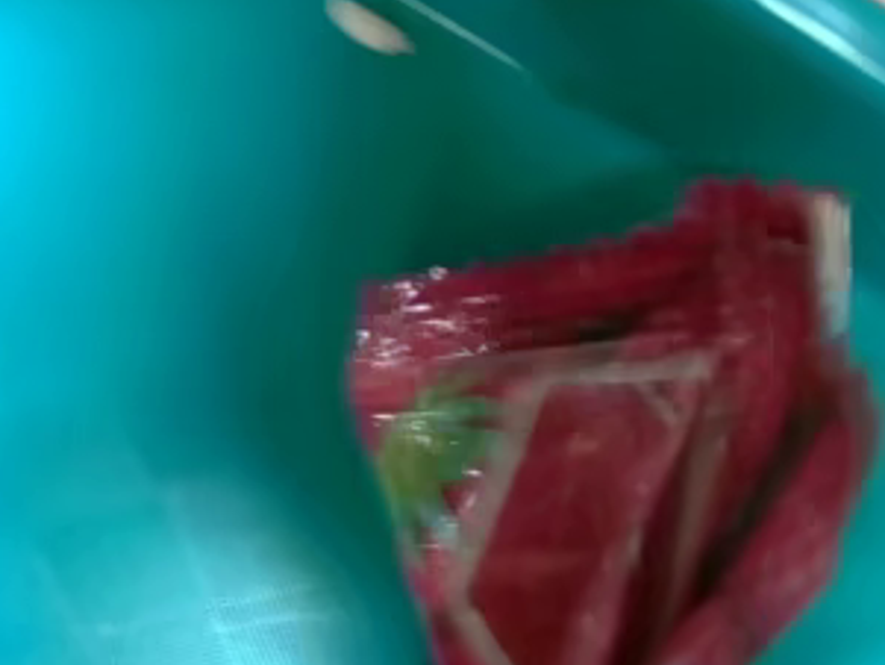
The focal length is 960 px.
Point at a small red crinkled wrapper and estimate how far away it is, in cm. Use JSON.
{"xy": [615, 407], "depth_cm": 7.6}
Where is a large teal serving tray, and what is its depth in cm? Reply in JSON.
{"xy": [39, 172], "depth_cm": 7.6}
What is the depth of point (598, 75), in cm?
7.5
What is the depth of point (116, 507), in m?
0.085
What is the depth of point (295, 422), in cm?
8.3
